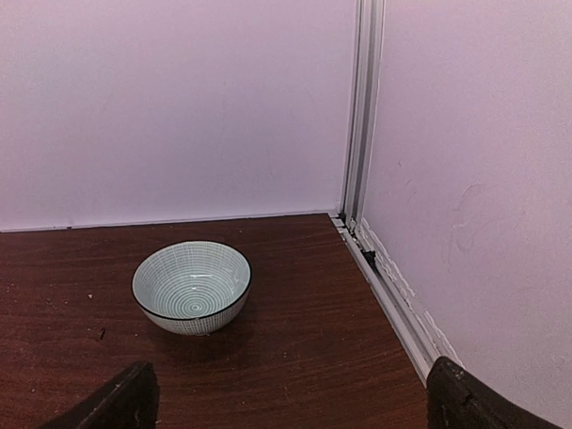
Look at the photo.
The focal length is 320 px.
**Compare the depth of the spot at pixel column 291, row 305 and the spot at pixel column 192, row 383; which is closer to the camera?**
spot at pixel column 192, row 383

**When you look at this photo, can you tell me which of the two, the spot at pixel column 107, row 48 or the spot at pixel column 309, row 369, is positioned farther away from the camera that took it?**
spot at pixel column 107, row 48

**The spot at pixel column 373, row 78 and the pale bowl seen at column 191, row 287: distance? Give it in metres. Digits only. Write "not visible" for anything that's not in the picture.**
0.360

